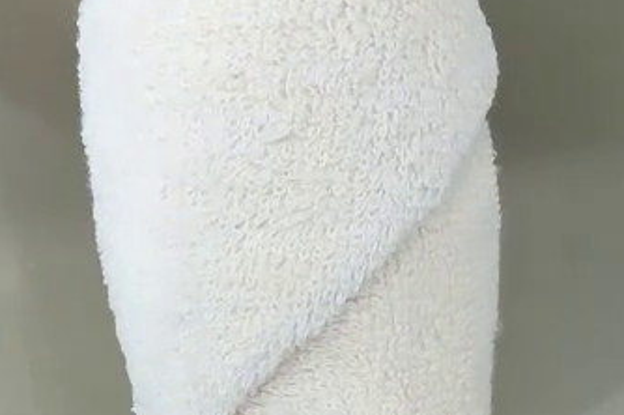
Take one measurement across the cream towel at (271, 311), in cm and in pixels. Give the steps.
Physical size ~ 6.0 cm
Opposite edges: (115, 318), (498, 301)
Apparent size = sqrt((498 - 115)**2 + (318 - 301)**2) = 383 px
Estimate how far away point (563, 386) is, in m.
0.157
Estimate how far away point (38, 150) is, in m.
0.157
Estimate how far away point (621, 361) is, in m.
0.156
